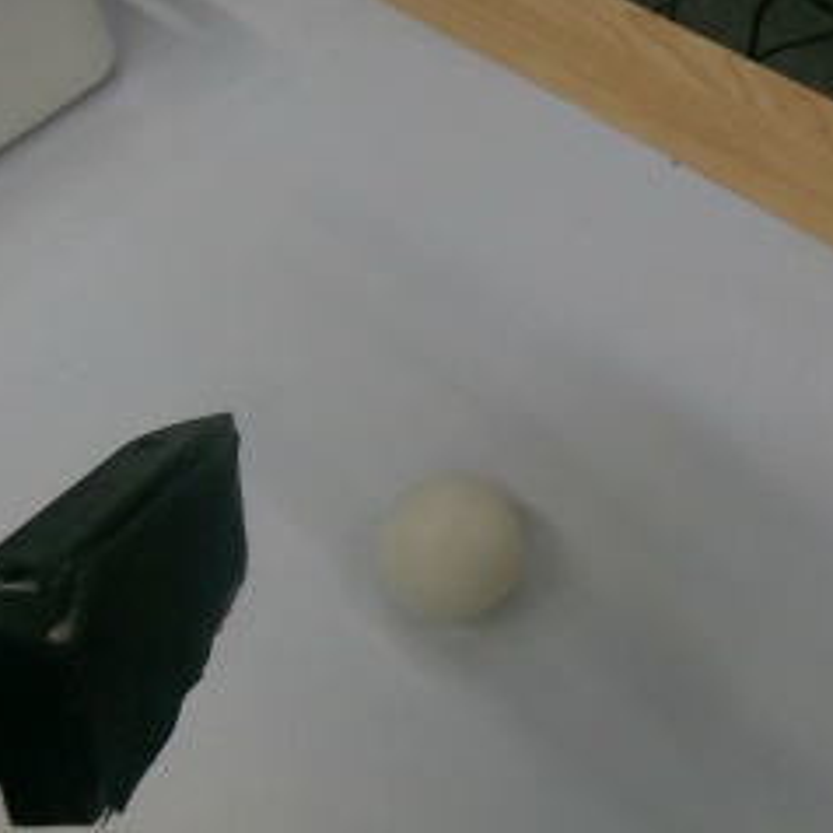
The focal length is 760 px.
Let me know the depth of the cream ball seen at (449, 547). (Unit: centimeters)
It's 20.1 centimeters away.
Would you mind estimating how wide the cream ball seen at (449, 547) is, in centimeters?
Something like 4.1 centimeters.
